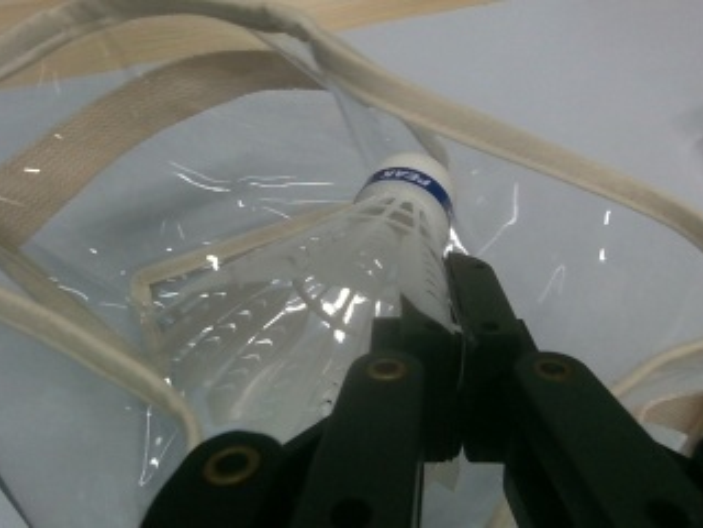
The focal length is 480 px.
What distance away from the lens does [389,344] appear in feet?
0.284

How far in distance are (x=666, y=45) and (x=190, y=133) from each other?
0.411m

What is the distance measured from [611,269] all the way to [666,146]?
129mm

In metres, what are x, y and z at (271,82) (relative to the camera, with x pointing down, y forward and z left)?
(-0.083, 0.222, 0.036)

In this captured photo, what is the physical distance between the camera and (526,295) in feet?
1.045

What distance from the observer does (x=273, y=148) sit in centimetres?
31.9

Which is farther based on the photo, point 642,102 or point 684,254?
point 642,102

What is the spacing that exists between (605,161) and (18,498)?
432mm

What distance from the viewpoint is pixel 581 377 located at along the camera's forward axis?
0.224ft

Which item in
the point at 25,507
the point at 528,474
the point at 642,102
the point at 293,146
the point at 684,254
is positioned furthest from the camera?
the point at 642,102

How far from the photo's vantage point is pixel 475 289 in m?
0.096

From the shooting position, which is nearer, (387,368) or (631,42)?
(387,368)

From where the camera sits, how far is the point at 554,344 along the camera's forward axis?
0.311 m

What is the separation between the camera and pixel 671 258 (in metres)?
0.343

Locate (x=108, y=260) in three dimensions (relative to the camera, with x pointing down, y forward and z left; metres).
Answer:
(-0.002, 0.287, 0.138)

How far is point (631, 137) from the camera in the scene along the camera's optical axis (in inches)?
14.47

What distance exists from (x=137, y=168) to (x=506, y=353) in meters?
0.282

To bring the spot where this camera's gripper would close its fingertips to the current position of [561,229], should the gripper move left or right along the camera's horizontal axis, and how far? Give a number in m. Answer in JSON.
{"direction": "right", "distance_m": 0.133}

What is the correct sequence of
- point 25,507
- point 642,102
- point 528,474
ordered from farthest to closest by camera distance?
point 642,102
point 25,507
point 528,474

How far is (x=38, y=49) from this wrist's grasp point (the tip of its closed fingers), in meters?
0.188

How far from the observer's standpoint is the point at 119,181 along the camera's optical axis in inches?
11.74

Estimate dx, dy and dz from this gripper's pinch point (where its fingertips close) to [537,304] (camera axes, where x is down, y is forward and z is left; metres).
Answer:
(0.021, 0.205, -0.107)

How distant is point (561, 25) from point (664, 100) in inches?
4.32

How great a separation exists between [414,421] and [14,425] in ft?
0.941

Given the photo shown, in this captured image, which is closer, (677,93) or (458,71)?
(458,71)

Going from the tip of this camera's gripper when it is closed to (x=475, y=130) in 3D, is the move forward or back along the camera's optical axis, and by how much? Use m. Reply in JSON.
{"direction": "forward", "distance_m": 0.033}

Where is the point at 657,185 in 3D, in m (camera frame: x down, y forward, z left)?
(-0.063, 0.359, -0.245)
